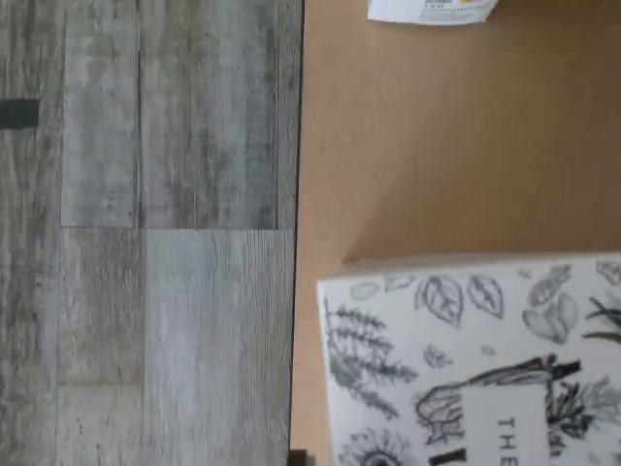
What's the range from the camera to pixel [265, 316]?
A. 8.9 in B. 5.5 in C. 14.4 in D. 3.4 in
C
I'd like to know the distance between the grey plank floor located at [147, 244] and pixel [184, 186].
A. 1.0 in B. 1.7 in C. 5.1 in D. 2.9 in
B
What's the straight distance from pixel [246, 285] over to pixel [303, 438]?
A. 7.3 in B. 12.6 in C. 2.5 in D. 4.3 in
D
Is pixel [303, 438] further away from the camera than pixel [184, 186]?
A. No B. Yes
A
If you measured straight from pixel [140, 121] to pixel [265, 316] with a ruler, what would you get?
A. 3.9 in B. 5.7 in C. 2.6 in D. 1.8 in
B
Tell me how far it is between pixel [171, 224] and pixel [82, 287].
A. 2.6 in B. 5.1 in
A
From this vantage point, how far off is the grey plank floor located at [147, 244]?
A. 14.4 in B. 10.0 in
A
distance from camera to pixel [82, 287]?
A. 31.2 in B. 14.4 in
B
